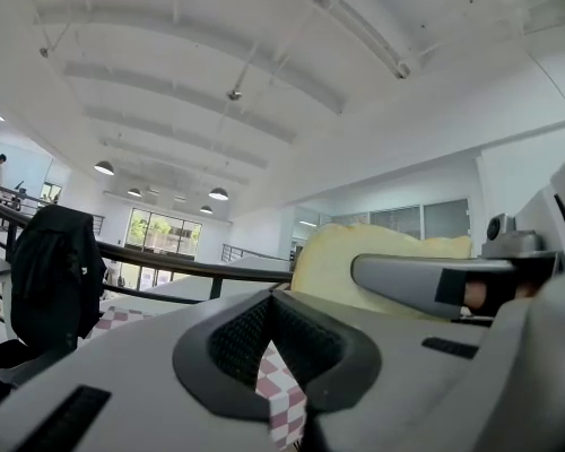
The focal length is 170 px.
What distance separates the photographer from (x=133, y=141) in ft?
11.800

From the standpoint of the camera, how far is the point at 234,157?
4.337m

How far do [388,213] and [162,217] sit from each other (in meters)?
7.463

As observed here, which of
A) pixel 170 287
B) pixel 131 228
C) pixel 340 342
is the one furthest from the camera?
pixel 131 228

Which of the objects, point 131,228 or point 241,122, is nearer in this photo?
point 241,122

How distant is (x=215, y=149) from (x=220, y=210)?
311.5 centimetres

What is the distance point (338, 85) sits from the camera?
2.032 m

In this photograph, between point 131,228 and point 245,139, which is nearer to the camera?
point 245,139

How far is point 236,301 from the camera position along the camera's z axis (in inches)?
3.59

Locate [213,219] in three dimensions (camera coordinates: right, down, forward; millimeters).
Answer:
(-2833, -227, 6607)

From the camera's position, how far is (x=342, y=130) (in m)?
2.497

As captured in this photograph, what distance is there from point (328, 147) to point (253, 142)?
208.3 cm

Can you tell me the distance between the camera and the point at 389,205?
354.7cm

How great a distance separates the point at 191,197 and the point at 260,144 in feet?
12.913

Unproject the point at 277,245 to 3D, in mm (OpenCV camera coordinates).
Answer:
(-118, 470, 4015)

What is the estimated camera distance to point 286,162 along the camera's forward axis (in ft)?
12.799

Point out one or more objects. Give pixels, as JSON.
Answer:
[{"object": "bread", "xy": [333, 262]}]

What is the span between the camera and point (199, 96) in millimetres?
2532
